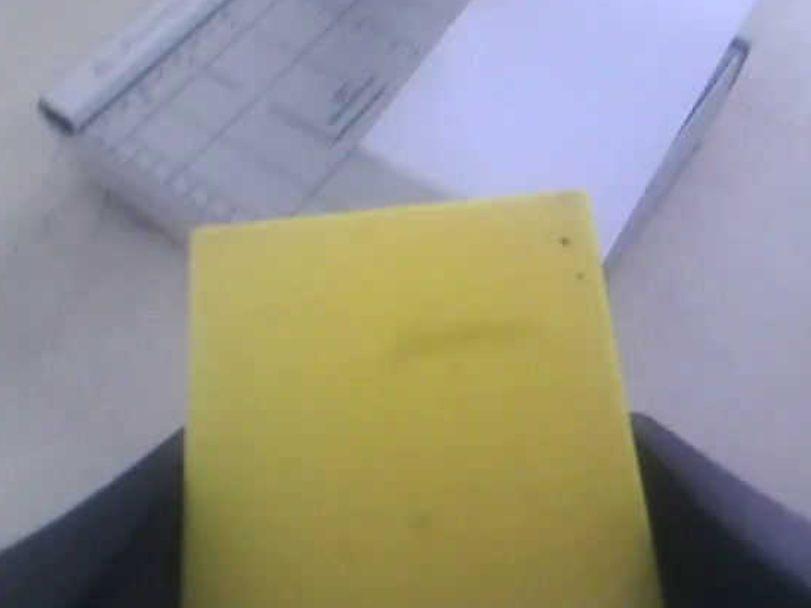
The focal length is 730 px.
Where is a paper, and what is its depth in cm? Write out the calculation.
Pixel: (412, 463)
Endpoints: (187, 452), (626, 411)
Size in pixels = sqrt((626 - 187)**2 + (452 - 411)**2) = 441 px
Physical size ~ 6.2 cm
Depth = focal length * physical size / size in pixels = 730 * 6.2 / 441 = 10.3 cm
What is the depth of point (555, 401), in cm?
10.0
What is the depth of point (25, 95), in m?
0.374
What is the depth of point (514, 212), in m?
0.110
